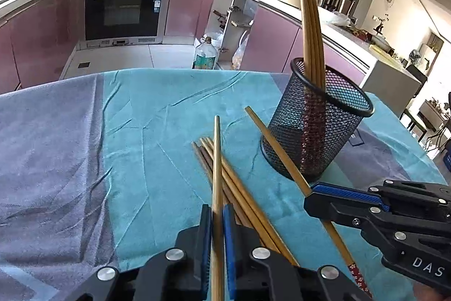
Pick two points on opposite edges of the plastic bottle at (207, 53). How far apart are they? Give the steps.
Actual size ≈ 17.3 cm
Opposite edges: (195, 51), (217, 55)
Apparent size = √((217 - 195)² + (55 - 51)²) = 22 px
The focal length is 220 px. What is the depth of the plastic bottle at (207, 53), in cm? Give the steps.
Distance = focal length × actual size / apparent size = 220 × 17.3 / 22 = 173.0 cm
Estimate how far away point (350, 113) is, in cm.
14.6
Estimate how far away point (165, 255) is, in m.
0.08
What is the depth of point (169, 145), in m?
0.21
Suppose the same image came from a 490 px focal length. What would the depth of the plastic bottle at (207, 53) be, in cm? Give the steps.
Distance = focal length × actual size / apparent size = 490 × 17.3 / 22 = 385.3 cm
